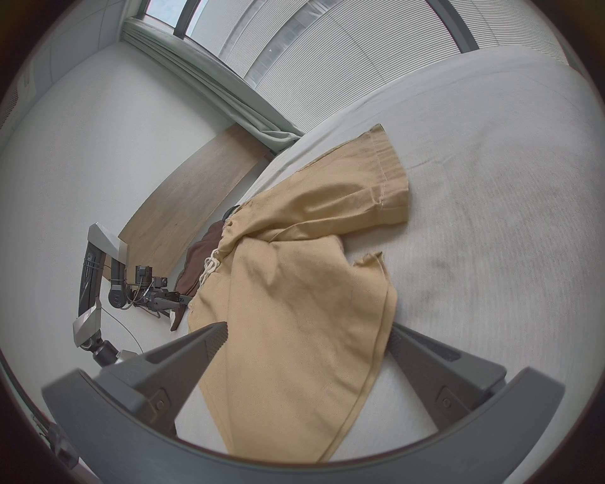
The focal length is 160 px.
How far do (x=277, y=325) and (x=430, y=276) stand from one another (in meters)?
0.12

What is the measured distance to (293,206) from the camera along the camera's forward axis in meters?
0.18

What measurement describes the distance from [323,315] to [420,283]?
0.07 metres

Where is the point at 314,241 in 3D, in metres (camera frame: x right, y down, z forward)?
(0.011, -0.001, 0.138)

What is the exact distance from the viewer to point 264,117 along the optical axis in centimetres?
102.9

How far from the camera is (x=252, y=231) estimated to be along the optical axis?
0.751 ft

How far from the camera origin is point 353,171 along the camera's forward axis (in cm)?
17.0

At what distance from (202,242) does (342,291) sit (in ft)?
1.99

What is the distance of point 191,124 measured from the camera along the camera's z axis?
92.6cm

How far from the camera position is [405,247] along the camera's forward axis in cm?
9.8

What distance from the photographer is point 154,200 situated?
30.27 inches

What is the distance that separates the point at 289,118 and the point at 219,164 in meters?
0.63

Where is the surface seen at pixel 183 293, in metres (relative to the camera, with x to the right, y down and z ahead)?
(-0.371, 0.160, 0.435)

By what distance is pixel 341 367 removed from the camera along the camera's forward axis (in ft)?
0.26

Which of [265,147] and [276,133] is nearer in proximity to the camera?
[276,133]

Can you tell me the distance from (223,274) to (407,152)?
373 mm

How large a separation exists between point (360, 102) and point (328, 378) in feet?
3.13

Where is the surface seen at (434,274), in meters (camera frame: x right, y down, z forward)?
(0.075, 0.018, 0.076)

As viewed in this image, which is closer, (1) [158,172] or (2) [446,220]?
(2) [446,220]

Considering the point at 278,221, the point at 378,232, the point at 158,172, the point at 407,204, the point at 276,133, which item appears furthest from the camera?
the point at 276,133

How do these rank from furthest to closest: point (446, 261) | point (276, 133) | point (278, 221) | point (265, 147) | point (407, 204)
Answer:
point (265, 147) > point (276, 133) > point (278, 221) > point (407, 204) > point (446, 261)

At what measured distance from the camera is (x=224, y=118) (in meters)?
1.08

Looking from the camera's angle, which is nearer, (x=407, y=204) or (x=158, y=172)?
(x=407, y=204)
